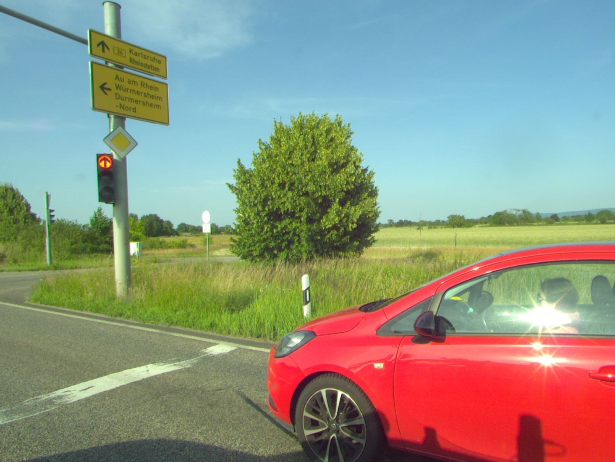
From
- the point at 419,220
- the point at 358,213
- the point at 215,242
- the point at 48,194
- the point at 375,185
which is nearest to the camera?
the point at 358,213

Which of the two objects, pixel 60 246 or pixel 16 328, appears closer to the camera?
pixel 16 328

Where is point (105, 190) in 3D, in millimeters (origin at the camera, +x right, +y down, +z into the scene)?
(-4841, -932, 10284)

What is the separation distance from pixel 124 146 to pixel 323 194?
8.47 meters

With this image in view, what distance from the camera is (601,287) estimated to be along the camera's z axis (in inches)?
84.2

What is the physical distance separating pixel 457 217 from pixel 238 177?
2748cm

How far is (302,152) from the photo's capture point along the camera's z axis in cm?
1773

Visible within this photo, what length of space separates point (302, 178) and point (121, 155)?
8265 millimetres

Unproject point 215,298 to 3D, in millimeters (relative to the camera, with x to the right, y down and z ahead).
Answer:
(-1834, 1301, 8448)

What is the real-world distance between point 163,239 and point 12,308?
209ft

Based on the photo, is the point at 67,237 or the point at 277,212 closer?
the point at 277,212

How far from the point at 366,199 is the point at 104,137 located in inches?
441

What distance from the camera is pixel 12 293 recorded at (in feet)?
42.1

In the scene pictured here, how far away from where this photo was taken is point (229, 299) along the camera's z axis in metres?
8.47

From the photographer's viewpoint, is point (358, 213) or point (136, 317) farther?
point (358, 213)

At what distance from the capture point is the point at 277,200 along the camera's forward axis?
17818 mm

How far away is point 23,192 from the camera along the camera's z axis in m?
40.9

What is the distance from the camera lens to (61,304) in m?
10.1

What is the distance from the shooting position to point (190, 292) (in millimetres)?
9504

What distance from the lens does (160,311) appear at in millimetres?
8421

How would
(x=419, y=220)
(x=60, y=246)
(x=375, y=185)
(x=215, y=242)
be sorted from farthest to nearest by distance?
(x=215, y=242)
(x=419, y=220)
(x=60, y=246)
(x=375, y=185)

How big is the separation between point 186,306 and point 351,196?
11504 millimetres

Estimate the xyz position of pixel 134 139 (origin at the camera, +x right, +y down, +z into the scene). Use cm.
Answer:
(-437, -223, 1081)
